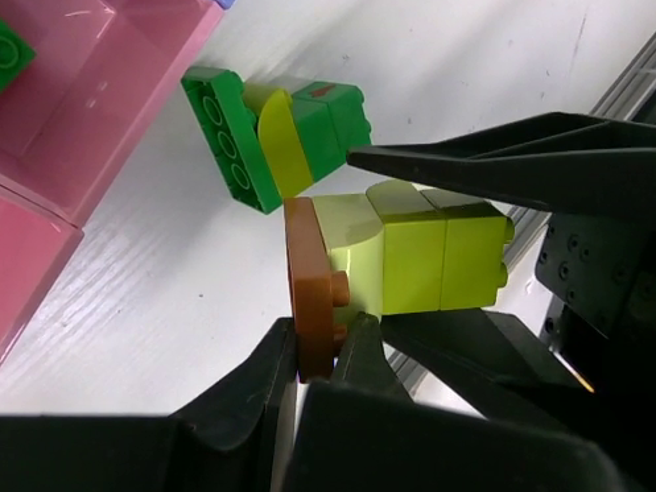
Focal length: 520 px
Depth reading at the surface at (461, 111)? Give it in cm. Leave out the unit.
34.3
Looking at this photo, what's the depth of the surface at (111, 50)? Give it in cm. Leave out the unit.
18.2
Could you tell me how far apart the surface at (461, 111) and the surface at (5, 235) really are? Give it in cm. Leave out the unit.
27.3
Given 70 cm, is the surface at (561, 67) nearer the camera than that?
yes
